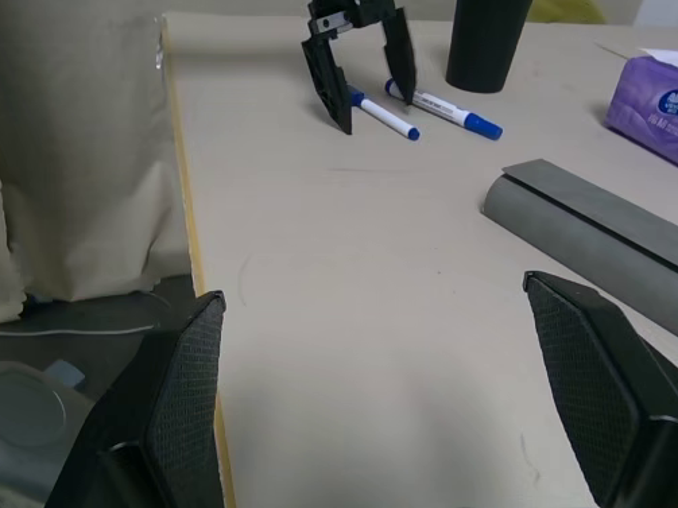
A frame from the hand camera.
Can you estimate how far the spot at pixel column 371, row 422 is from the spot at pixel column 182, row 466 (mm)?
128

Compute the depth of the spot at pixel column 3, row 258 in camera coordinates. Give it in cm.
113.0

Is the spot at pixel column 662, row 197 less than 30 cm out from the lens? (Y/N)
N

